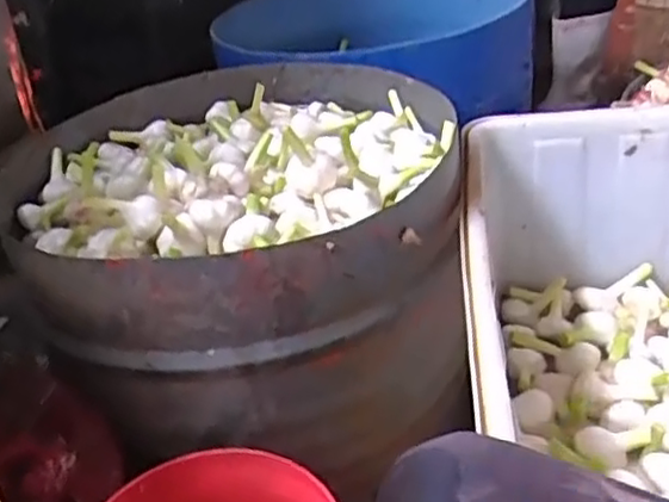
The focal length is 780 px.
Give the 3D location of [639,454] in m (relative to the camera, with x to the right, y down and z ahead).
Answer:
(0.350, 0.233, 0.918)

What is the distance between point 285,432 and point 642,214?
2.039 feet

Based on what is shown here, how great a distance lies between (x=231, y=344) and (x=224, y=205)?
0.147 meters

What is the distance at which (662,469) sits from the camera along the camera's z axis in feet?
2.965

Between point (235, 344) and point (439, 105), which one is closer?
point (235, 344)

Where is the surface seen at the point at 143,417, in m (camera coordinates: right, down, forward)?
(-0.208, 0.181, 0.855)

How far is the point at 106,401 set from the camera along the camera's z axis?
86.2 centimetres

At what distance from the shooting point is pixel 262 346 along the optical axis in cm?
79.8

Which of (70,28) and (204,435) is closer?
(204,435)

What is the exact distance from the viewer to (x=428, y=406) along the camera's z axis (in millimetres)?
966

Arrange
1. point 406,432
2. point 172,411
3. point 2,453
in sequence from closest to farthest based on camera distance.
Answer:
point 2,453 < point 172,411 < point 406,432

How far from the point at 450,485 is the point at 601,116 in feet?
2.424

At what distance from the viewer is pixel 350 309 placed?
0.839m

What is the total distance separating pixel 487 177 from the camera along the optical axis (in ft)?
3.695

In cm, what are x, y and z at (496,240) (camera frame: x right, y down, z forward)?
(24.7, -1.7, 119.5)

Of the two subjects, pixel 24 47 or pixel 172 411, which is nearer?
pixel 172 411

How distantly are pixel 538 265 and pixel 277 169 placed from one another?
44.4cm

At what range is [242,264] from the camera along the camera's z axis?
751 mm

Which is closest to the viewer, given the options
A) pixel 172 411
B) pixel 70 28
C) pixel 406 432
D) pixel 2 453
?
pixel 2 453

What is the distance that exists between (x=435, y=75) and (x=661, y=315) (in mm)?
533

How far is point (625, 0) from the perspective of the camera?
80.02 inches

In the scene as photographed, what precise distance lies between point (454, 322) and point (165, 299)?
1.182ft

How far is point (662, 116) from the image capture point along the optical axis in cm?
103.9
